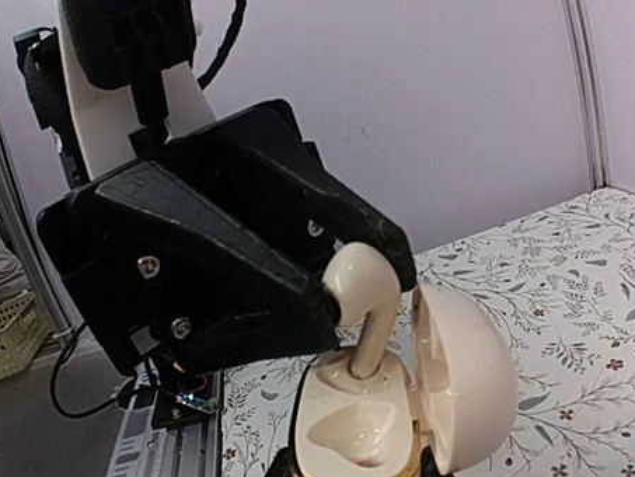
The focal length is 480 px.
Prompt: 20 centimetres: is the spot at pixel x=370, y=243 farther than that from the camera?
Response: no

Prompt: Tell me how far into the scene the spot at pixel x=425, y=118 sits, measured from the camera. Answer in centimetres. Just the number.
Response: 74.6

Prompt: Would you say the spot at pixel x=426, y=197 sits under 170 centimetres away from the camera?
Response: yes

Prompt: camera to the spot at pixel x=248, y=86 distance pls
Answer in centimetres. Just the number.
Response: 69.3

Prompt: So how far away from us is the spot at pixel x=170, y=328 in this picture? Answer in centimetres. Just the number.
Response: 13.3

Prompt: What depth would a depth sensor at the camera report for the spot at pixel x=401, y=199? Answer in centimetres. Just the number.
Response: 78.1

